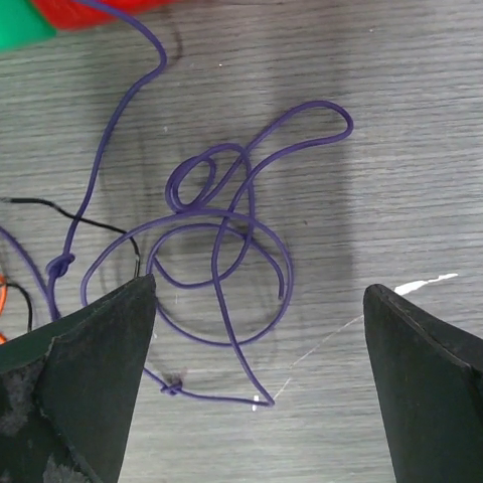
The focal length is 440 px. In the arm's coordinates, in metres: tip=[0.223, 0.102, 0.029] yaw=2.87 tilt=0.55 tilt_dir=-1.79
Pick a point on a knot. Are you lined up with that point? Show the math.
Knot: pixel (57, 267)
Where the gripper would land: (260, 267)
Gap right in the image: about -0.080 m
Gap up in the image: about 0.001 m
Image right, in the arm's axes = (cos(yaw), sin(yaw)) = (cos(2.87), sin(2.87)) = (-0.963, 0.268)
Image up, in the arm's axes = (-sin(yaw), cos(yaw)) = (-0.268, -0.963)
Move = gap right * image right + gap up * image up = -0.080 * (-0.963, 0.268) + 0.001 * (-0.268, -0.963) = (0.077, -0.022) m
Target = tip + move = (0.223, 0.102) + (0.077, -0.022) = (0.300, 0.080) m
Distance to move = sqrt(0.077^2 + (-0.022)^2) = 0.080 m
Lined up (within 0.02 m)? 0.080 >= 0.02, so no
